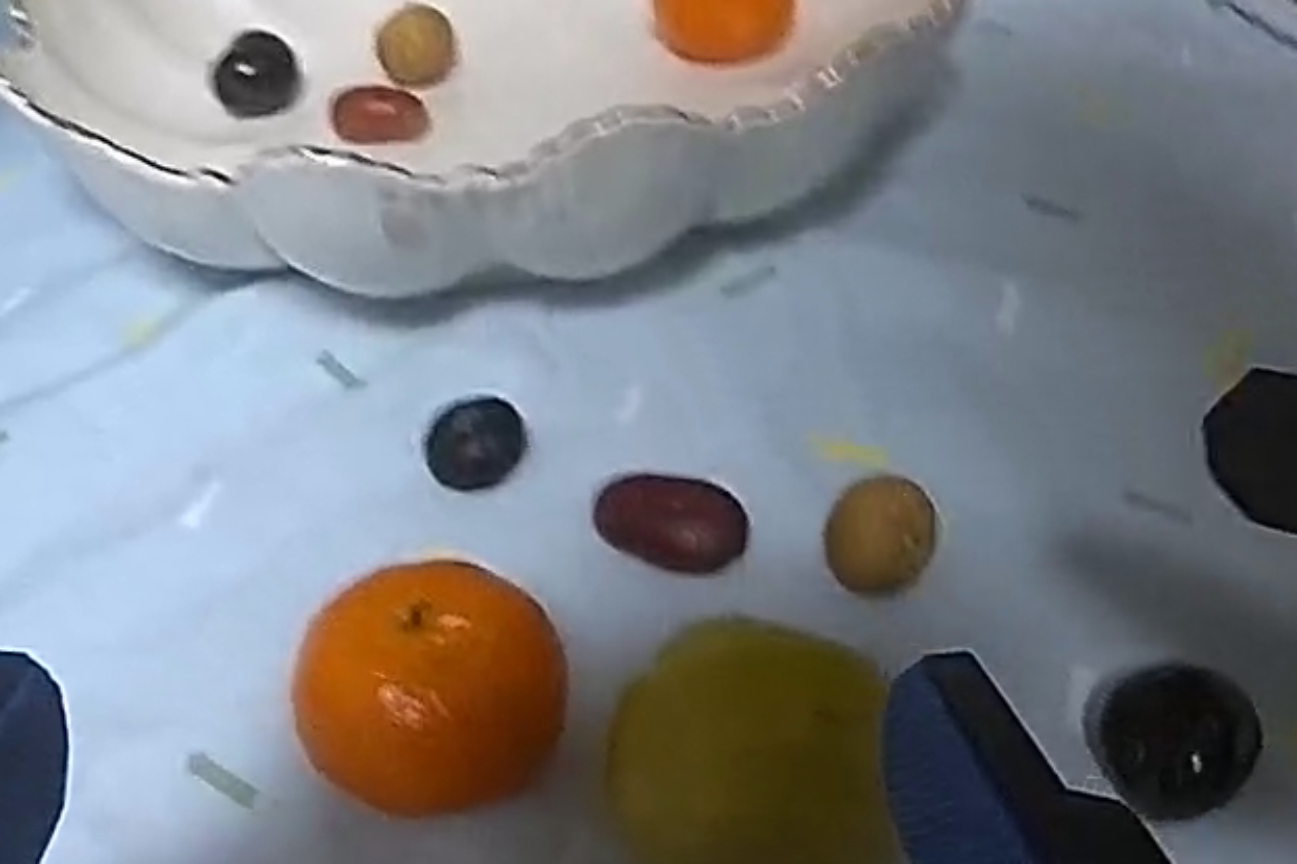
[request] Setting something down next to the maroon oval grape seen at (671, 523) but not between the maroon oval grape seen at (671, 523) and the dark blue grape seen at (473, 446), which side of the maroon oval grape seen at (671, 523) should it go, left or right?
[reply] Right.
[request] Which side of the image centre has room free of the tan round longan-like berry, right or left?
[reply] Left.
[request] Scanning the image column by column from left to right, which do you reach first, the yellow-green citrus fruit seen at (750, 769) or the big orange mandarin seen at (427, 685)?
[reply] The big orange mandarin.
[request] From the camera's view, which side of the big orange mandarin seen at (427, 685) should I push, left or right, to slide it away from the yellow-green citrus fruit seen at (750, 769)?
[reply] Right.
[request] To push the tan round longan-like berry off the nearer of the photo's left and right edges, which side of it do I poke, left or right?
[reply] Left.
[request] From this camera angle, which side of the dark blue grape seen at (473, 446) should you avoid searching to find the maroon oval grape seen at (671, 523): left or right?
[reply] Left.
